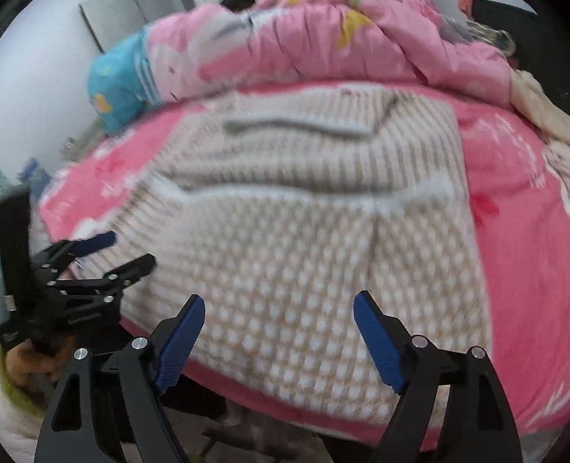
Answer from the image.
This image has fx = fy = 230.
1. i need the depth for the spot at (x=312, y=90)
414 millimetres
2. distance from camera to the spot at (x=203, y=394)?
399 millimetres
3. Estimate the camera's range to the spot at (x=313, y=78).
445 millimetres
